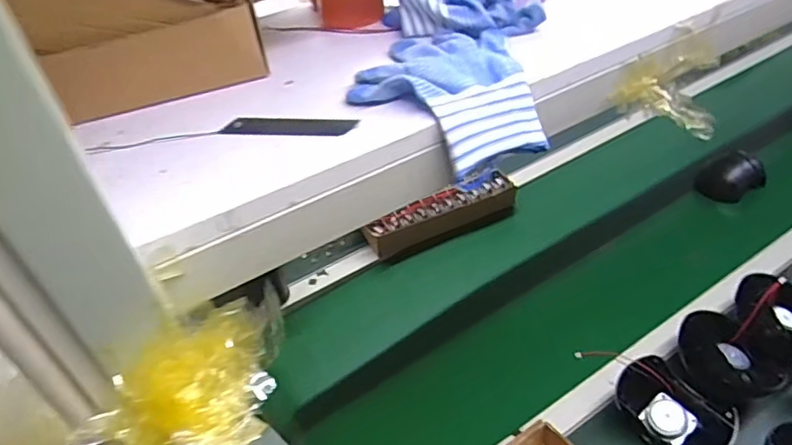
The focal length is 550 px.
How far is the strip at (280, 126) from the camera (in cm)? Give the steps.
Opposite edges: (226, 126), (355, 128)
Real size: about 9.3 cm
Apparent size = sqrt((355 - 226)^2 + (128 - 126)^2) = 129 px
Distance from the camera = focal length * real size / apparent size = 550 * 9.3 / 129 = 39.7 cm
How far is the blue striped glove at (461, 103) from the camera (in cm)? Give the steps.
Opposite edges: (345, 100), (506, 45)
Real size: about 13.4 cm
Apparent size = sqrt((506 - 345)^2 + (100 - 45)^2) = 170 px
Distance from the camera = focal length * real size / apparent size = 550 * 13.4 / 170 = 43.4 cm
